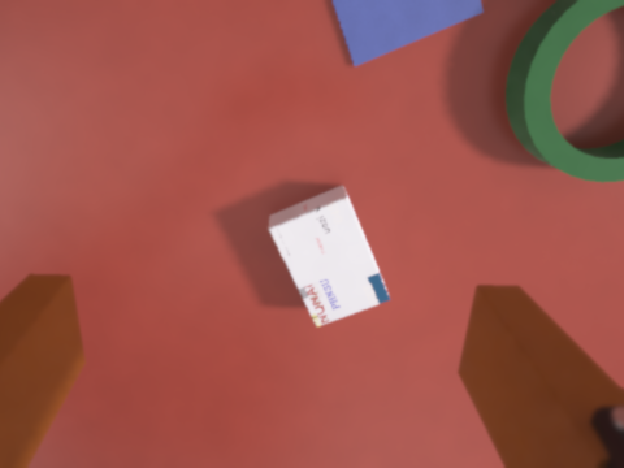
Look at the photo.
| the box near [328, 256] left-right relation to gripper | right |
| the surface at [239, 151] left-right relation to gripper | left |
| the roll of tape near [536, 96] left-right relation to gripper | right |
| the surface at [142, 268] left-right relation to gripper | left |
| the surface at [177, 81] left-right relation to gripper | left |
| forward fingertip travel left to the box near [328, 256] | 0.170 m |
